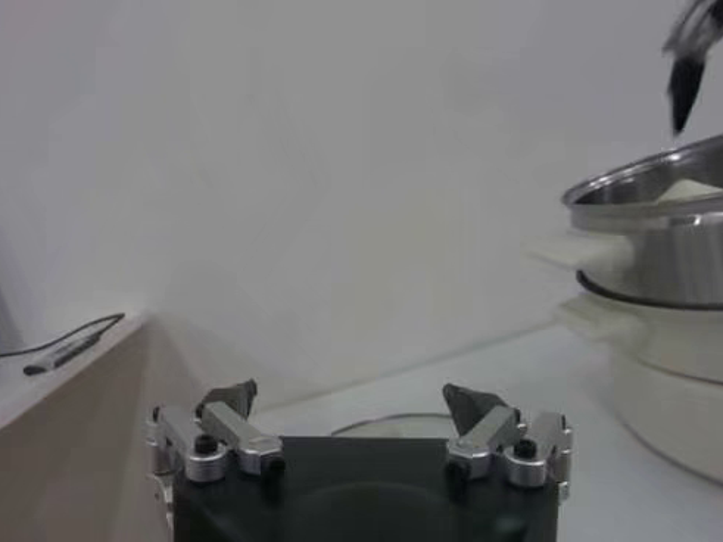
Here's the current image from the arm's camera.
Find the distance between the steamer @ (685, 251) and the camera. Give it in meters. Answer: 0.320 meters
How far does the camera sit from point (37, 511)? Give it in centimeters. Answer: 74.8 centimeters
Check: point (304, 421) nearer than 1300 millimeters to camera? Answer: yes
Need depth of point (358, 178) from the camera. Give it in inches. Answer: 27.1 inches
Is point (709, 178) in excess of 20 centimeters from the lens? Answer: yes
